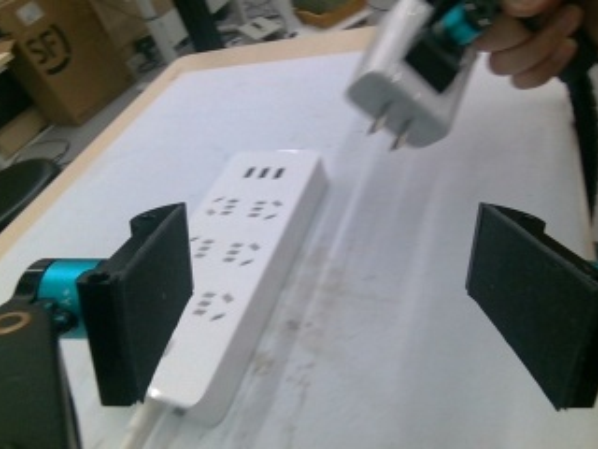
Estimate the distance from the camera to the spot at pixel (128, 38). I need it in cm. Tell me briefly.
Maybe 347.1 cm.
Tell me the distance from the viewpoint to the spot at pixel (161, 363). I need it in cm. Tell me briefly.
Its depth is about 23.2 cm.
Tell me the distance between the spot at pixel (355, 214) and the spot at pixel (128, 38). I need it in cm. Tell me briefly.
My estimate is 385.5 cm.
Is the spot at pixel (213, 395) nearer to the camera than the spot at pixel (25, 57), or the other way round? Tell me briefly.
That's the spot at pixel (213, 395).
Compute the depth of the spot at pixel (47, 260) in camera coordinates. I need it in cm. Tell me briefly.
Estimated at 8.3 cm.
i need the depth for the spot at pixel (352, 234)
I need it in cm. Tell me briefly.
Around 30.8 cm.
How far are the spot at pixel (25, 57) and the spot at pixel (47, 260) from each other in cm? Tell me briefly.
It comes to 358.7 cm.
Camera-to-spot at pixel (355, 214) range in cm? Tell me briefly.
The spot at pixel (355, 214) sits about 32.3 cm away.
